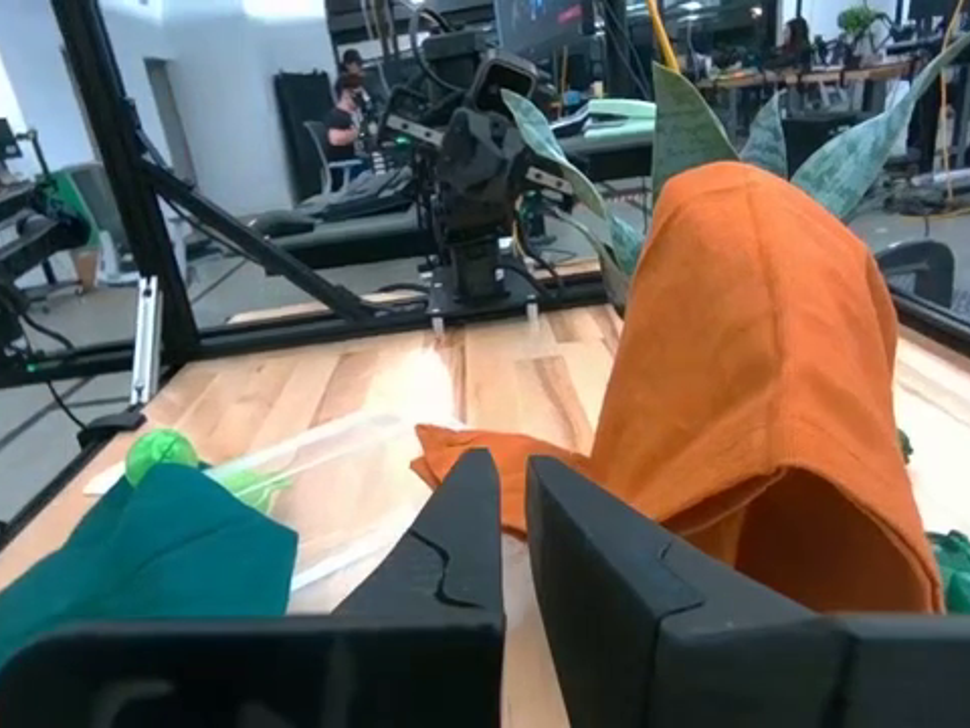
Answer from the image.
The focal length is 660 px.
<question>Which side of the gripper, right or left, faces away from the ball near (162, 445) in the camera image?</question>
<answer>Right.</answer>
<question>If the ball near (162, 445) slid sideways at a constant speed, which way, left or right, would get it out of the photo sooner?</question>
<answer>Left.</answer>
